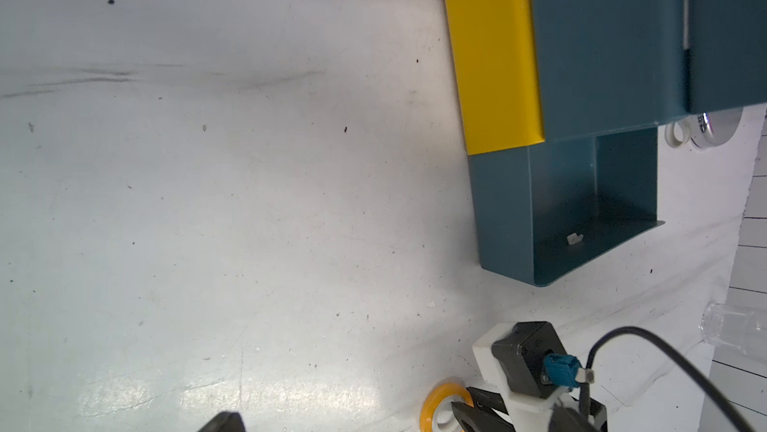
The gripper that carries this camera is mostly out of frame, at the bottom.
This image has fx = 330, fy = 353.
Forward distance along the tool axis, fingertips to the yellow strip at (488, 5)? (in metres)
0.196
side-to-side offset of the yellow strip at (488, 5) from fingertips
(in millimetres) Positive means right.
70
